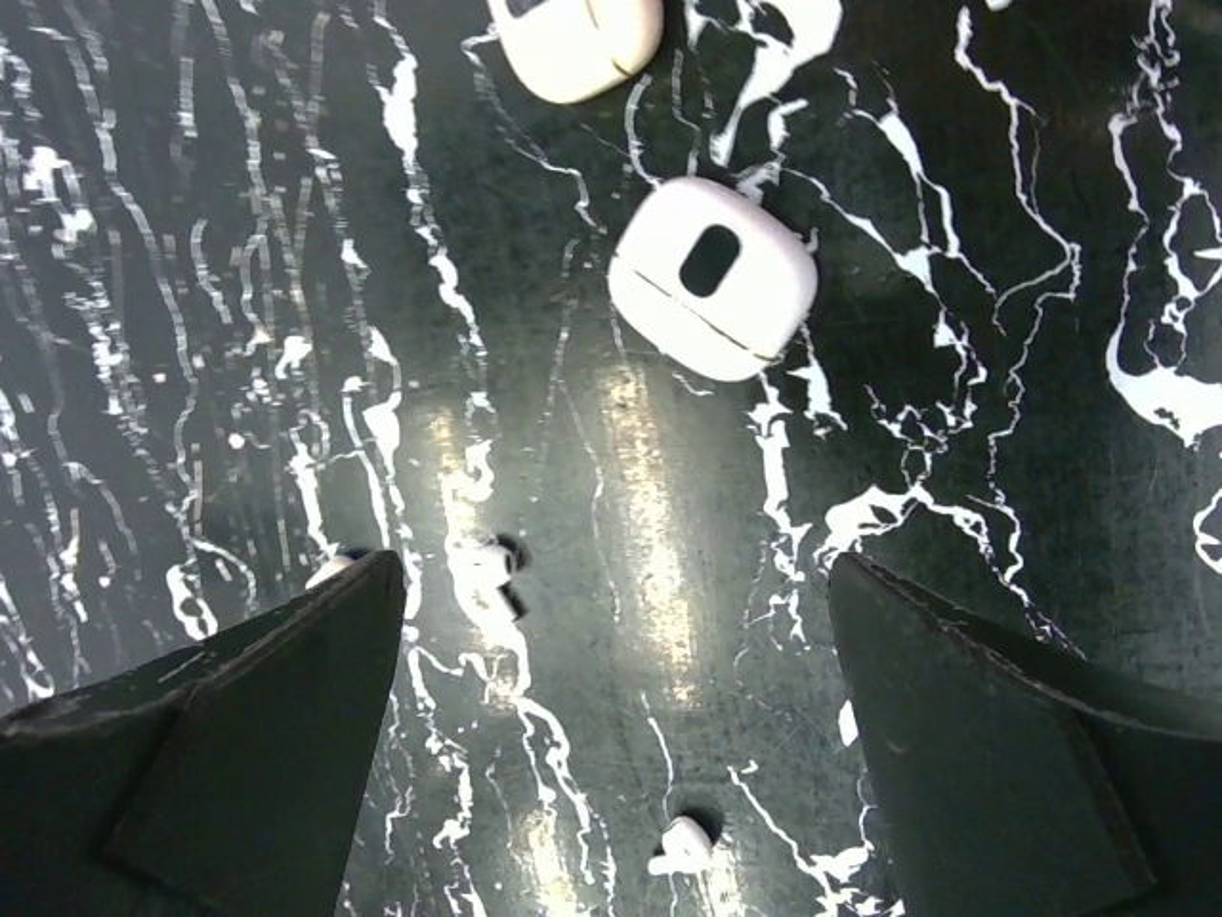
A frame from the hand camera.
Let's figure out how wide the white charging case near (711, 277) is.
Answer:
0.053 metres
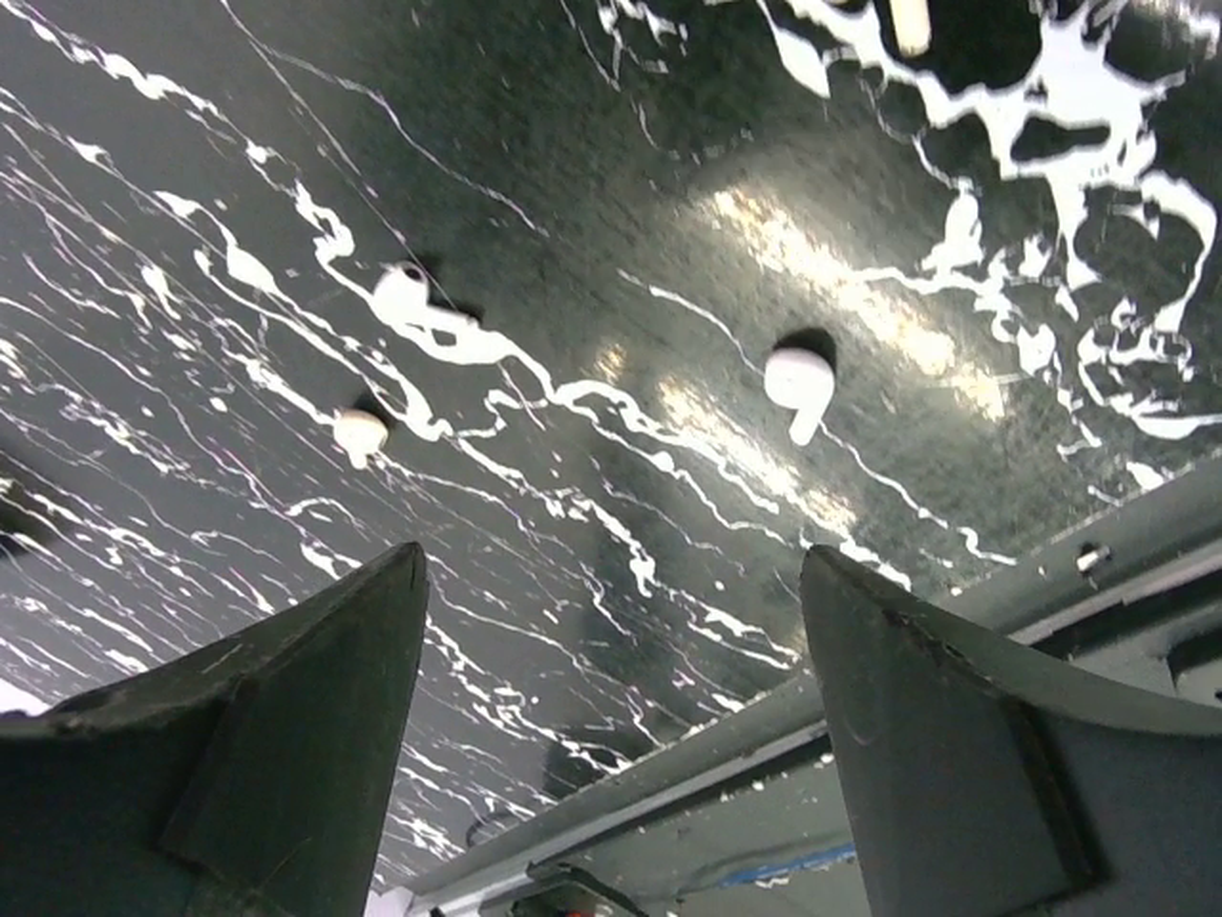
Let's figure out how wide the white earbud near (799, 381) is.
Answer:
0.017 metres
